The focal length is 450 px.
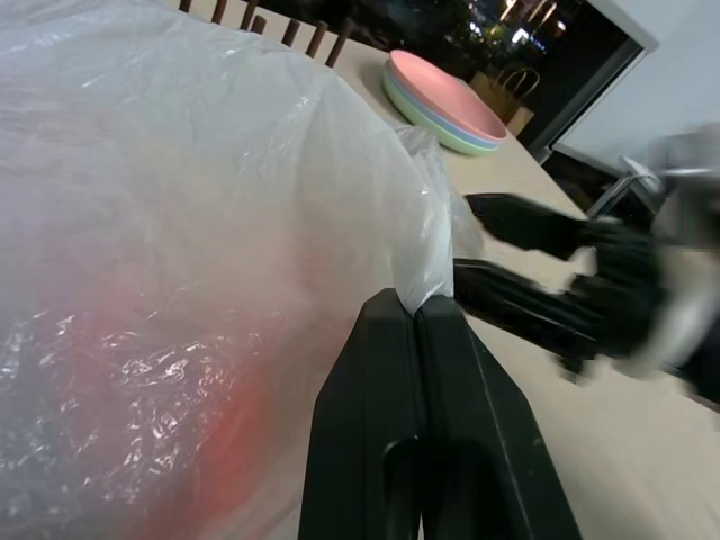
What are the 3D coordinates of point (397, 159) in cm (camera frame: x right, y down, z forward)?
(0.9, -2.7, 10.7)

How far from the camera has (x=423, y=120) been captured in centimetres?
54.0

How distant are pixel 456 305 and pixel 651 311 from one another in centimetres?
11.6

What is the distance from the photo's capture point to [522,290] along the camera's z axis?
153 mm

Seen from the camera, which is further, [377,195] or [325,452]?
[377,195]

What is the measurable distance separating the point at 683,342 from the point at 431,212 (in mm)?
123

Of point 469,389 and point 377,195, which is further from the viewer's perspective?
point 377,195

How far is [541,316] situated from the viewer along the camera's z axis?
0.509 feet

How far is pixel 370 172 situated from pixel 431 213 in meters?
0.022

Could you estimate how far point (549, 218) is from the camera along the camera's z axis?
22.5 centimetres

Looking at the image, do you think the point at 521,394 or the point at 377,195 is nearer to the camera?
the point at 521,394

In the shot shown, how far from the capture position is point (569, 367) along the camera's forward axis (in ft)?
0.547

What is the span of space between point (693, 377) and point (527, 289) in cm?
7.5

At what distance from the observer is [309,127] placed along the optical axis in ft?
0.408

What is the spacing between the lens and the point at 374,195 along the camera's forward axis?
108 millimetres

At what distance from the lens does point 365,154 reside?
112 millimetres

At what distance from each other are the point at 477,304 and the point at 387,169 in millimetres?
62

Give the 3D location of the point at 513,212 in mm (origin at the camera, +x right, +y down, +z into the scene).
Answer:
(79, -30, 228)

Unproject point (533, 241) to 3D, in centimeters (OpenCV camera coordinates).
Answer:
(9.3, -1.5, 23.5)

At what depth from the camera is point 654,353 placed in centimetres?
15.8
